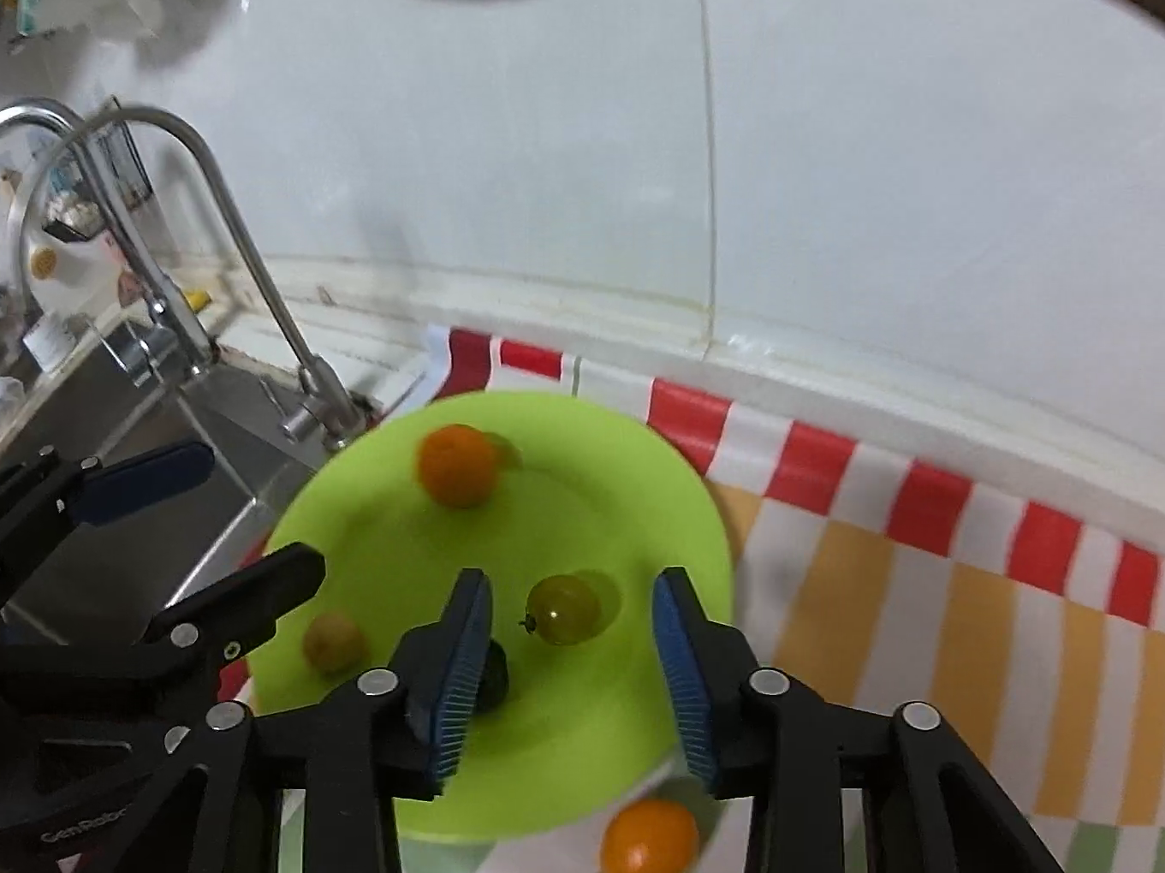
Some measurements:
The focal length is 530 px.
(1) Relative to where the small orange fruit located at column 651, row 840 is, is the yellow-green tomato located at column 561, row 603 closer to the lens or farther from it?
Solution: Farther
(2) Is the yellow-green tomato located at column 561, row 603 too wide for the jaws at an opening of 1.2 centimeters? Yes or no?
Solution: Yes
